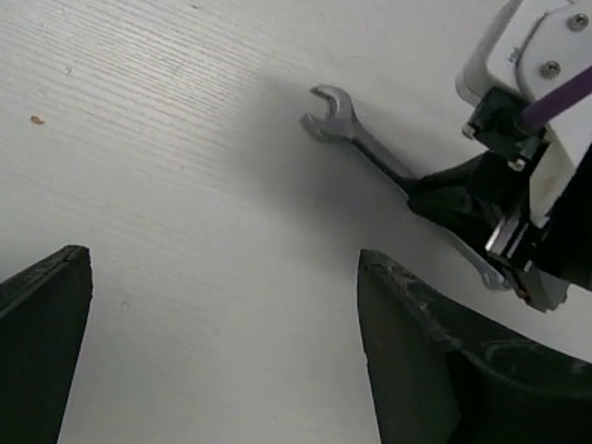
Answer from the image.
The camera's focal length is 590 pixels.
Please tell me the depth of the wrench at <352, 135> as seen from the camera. ~13.7 in
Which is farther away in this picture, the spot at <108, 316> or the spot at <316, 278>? the spot at <316, 278>
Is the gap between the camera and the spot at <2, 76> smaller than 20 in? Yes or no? yes
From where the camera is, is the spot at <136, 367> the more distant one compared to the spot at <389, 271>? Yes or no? yes
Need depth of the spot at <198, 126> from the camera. ~12.3 in
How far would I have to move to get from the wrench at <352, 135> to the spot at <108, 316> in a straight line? ~6.7 in
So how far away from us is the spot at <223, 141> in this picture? ~12.5 in
